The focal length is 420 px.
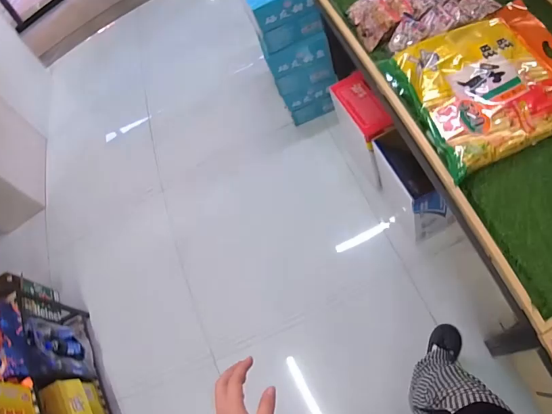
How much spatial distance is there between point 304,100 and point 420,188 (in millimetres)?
719

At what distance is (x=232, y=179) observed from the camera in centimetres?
179.9

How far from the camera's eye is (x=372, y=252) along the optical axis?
1.527m

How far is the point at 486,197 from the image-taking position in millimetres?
807

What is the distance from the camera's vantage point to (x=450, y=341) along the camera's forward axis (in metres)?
1.236

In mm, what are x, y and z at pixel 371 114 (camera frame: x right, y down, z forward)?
(287, -282, 1224)

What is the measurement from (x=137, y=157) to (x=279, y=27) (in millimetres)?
1015

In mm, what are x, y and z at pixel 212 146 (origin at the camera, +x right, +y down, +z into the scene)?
(-296, -269, 1879)

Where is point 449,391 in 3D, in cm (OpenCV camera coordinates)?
(31.1, 36.4, 68.9)

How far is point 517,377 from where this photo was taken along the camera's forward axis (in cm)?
101.5

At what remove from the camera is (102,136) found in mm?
2017

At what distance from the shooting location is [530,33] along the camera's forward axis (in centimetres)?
82.0

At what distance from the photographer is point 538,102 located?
76.6 cm

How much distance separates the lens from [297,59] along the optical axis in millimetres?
1433
